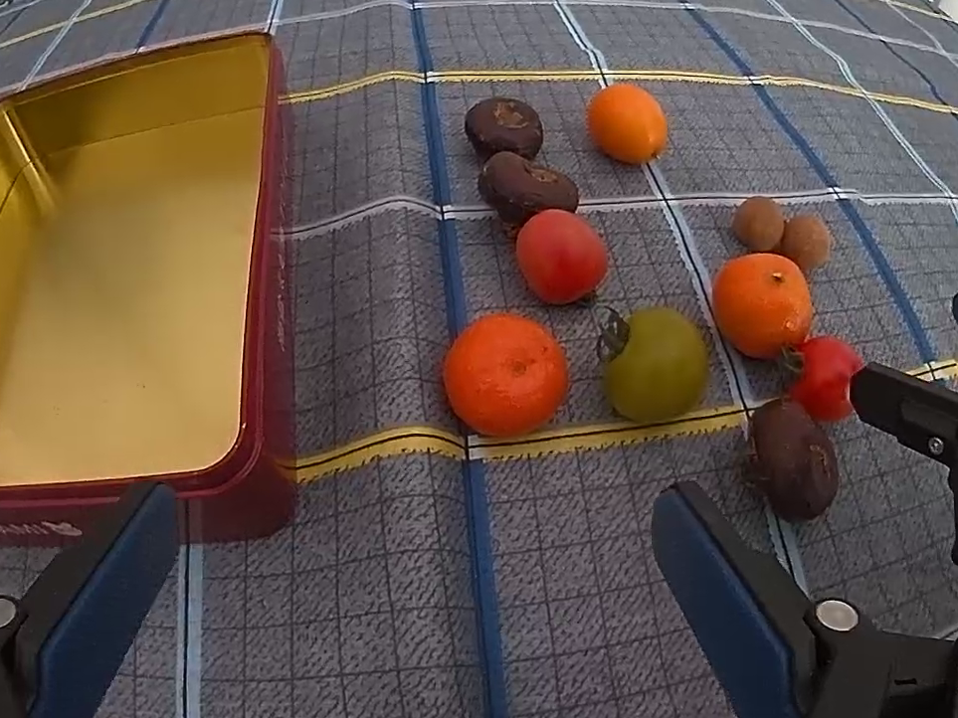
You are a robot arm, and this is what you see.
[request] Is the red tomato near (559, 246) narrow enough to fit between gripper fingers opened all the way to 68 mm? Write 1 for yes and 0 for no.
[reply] 1
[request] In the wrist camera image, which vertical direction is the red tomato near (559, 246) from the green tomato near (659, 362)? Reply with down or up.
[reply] up
